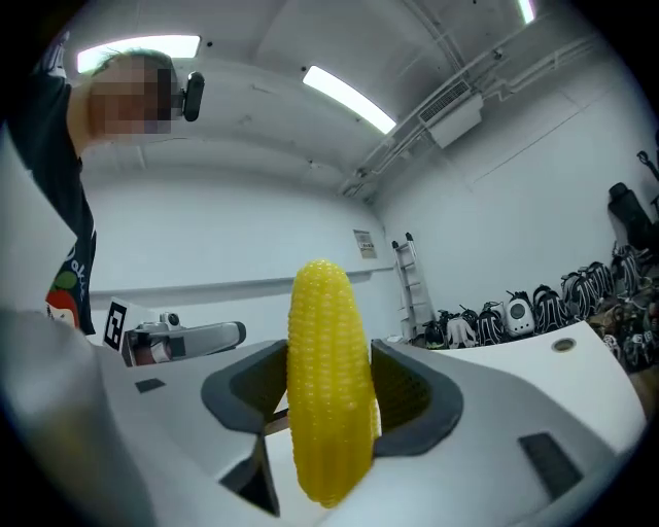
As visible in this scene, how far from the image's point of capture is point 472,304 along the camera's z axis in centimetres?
184.5

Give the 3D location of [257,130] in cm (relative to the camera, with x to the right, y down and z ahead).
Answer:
(-94.1, -174.0, 156.7)

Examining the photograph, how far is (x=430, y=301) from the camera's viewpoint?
2.401m

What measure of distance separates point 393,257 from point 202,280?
10.049ft

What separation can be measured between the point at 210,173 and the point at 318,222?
5.466ft

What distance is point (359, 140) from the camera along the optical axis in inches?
82.98

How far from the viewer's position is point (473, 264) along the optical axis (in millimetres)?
1860

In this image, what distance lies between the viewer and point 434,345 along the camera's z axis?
1.776m

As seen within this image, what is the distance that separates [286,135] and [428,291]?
3.337 m

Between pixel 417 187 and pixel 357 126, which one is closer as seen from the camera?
pixel 357 126

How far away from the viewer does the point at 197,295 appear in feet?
3.940

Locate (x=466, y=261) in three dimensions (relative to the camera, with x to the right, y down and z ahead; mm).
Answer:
(2111, -9, 1938)

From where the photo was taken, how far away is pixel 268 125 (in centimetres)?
155.3

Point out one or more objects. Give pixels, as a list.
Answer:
- corn cob (327, 382)

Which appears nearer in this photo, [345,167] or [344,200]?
[345,167]

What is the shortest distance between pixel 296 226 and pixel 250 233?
605 mm

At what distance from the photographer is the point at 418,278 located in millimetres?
2543

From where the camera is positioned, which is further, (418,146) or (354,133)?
(418,146)
